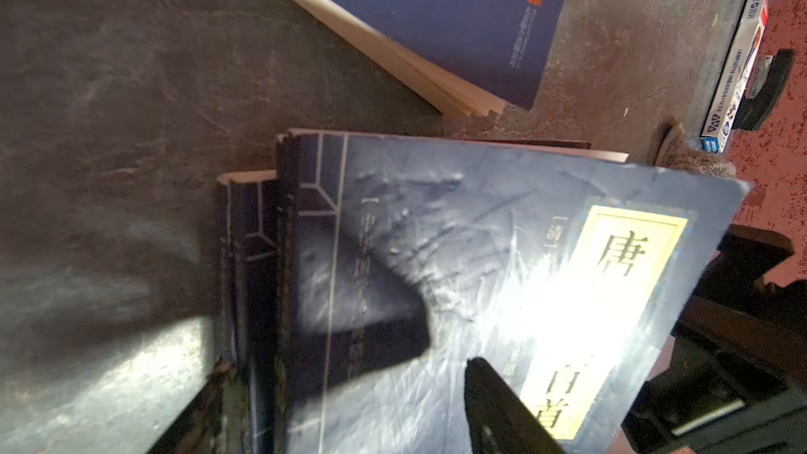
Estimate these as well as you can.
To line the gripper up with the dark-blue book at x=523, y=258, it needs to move 2 in right.
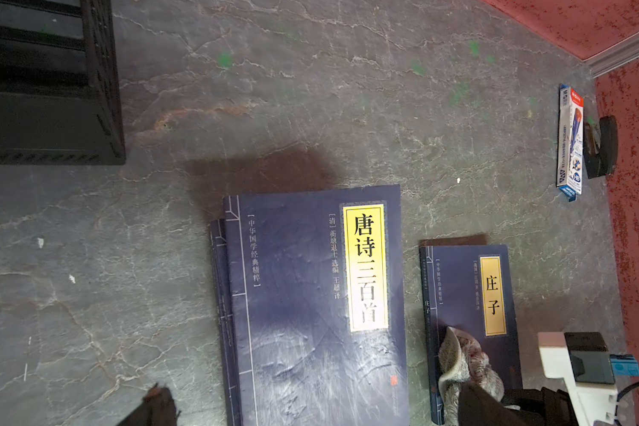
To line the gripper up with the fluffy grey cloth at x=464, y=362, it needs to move 6 in right.
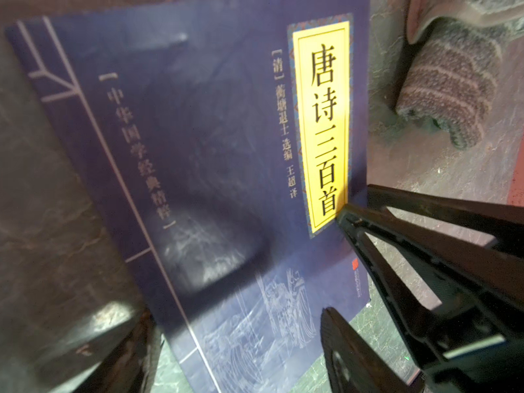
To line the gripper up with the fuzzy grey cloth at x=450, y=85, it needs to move 5 in right.
